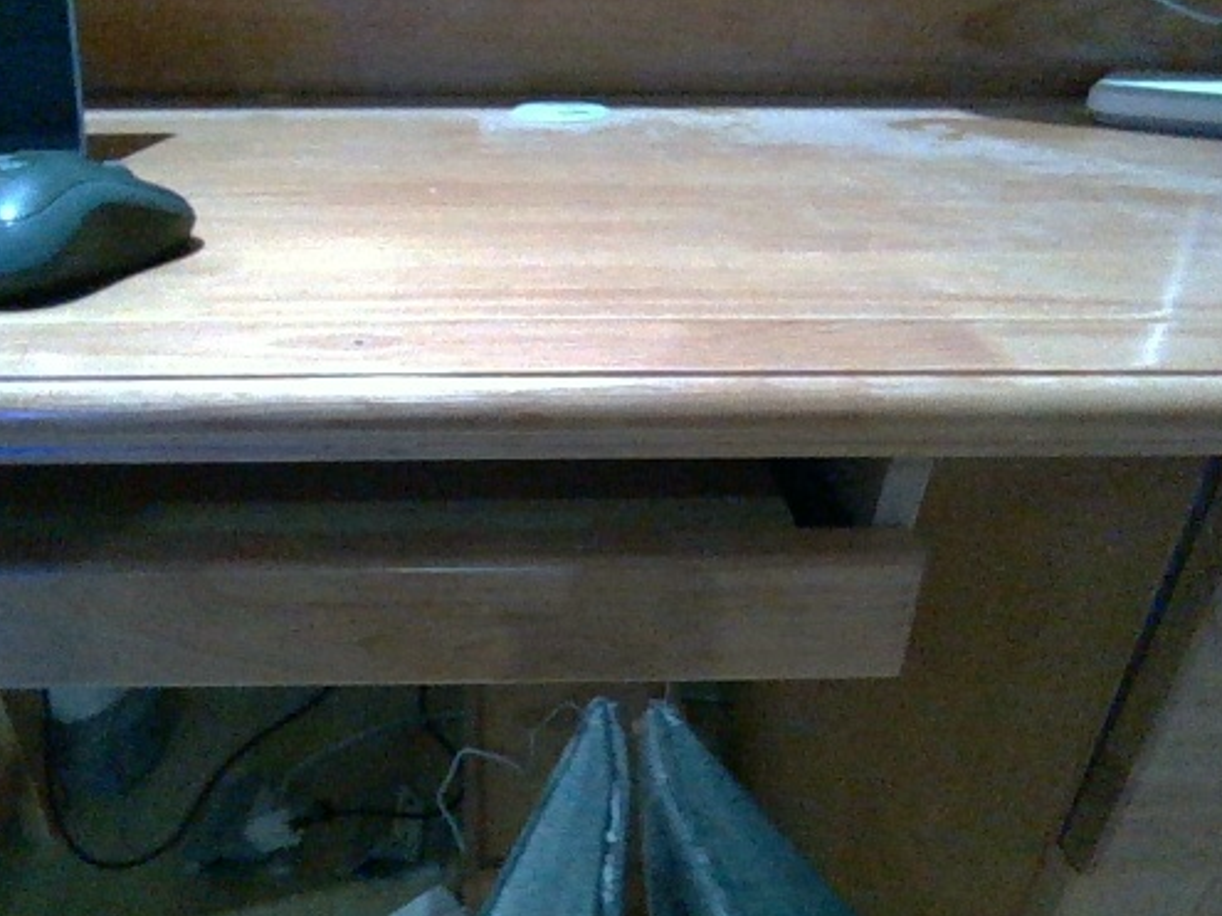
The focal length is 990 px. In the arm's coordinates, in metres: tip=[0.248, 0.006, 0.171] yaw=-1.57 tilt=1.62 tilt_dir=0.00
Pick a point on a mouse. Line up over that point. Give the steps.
Mouse: pixel (33, 223)
Spot straight below the gripper: (618, 738)
Error right in the image: about -0.169 m
Error up in the image: about 0.238 m
Image right, in the arm's axes = (cos(yaw), sin(yaw)) = (cos(-1.57), sin(-1.57)) = (0.001, -1.000)
Image up, in the arm's axes = (-sin(yaw), cos(yaw)) = (1.000, 0.001)
Move = error right * image right + error up * image up = -0.169 * (0.001, -1.000) + 0.238 * (1.000, 0.001) = (0.238, 0.169) m
New position = tip + move = (0.248, 0.006) + (0.238, 0.169) = (0.486, 0.175) m
Distance to move = sqrt(0.238^2 + 0.169^2) = 0.292 m
Lined up already (within 0.02 m)? 0.292 >= 0.02, so no
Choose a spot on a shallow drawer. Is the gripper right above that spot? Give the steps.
Shallow drawer: pixel (324, 574)
Spot straight below the gripper: (618, 738)
Error right in the image: about -0.076 m
Error up in the image: about 0.182 m
Image right, in the arm's axes = (cos(yaw), sin(yaw)) = (cos(-1.57), sin(-1.57)) = (0.001, -1.000)
Image up, in the arm's axes = (-sin(yaw), cos(yaw)) = (1.000, 0.001)
Move = error right * image right + error up * image up = -0.076 * (0.001, -1.000) + 0.182 * (1.000, 0.001) = (0.182, 0.076) m
New position = tip + move = (0.248, 0.006) + (0.182, 0.076) = (0.430, 0.082) m
Distance to move = sqrt(0.182^2 + 0.076^2) = 0.197 m
Lined up (within 0.02 m)? 0.197 >= 0.02, so no
